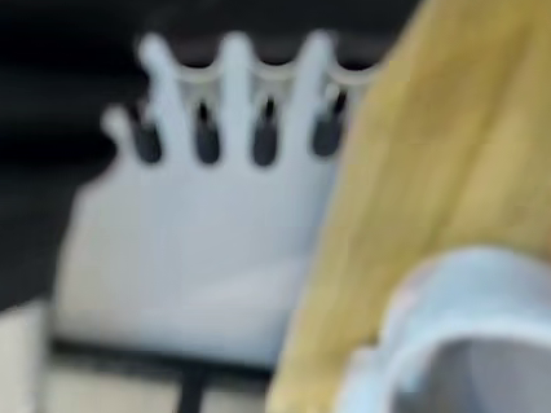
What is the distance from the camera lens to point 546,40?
0.247m

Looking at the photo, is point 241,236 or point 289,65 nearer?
point 289,65

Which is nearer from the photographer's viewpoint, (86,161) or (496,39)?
(86,161)

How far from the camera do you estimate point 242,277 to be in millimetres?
584

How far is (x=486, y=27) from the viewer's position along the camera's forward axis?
251 millimetres

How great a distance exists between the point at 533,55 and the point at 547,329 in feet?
0.506

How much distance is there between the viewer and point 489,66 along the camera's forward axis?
261 millimetres

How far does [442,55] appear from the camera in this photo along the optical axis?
10.37 inches

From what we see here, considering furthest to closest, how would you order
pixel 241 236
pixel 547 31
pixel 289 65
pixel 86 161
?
pixel 241 236, pixel 547 31, pixel 289 65, pixel 86 161

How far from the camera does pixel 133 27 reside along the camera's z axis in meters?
0.060

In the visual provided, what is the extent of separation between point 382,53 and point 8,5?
70mm

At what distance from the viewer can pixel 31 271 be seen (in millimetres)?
81

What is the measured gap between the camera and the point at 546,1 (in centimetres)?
23.9

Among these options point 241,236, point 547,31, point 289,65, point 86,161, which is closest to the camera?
point 86,161

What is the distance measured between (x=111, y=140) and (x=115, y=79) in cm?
1.5

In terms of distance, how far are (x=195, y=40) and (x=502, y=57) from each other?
23.6cm

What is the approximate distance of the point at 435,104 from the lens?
279mm

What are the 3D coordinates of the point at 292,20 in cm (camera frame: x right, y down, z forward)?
(0.3, -3.2, 7.4)

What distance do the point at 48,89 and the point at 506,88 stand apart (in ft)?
0.900

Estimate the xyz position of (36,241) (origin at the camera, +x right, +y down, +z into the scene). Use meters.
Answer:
(-0.046, 0.007, 0.076)

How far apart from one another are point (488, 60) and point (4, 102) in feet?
0.889

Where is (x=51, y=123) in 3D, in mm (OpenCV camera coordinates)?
(-36, -13, 64)

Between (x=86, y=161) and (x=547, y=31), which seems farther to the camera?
(x=547, y=31)
